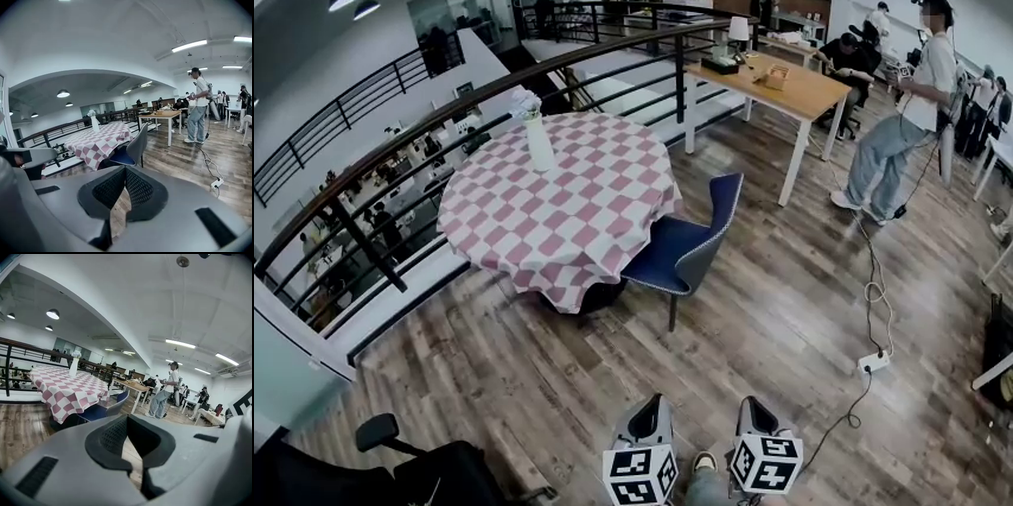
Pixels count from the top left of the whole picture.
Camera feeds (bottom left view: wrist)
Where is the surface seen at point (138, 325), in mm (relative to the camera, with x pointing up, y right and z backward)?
(2487, 584, -2881)

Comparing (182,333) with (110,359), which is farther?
(110,359)

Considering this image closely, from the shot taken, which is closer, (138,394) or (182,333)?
(138,394)

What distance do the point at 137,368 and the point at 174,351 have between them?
9.804ft

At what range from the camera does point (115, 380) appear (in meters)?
2.149

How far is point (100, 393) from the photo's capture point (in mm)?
737

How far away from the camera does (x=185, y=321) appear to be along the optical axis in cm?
185.3

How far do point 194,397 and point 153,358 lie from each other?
418.1 cm

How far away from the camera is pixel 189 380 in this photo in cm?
481.5

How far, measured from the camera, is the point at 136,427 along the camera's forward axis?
8.3cm

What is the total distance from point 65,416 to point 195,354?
19.729ft

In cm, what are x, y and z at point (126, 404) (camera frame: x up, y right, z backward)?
(-84.1, 2.4, -255.1)

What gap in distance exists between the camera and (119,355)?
601.4 cm

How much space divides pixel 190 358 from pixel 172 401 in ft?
11.060

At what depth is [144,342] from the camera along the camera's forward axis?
154.99 inches

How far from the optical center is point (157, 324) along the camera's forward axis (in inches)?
107.76
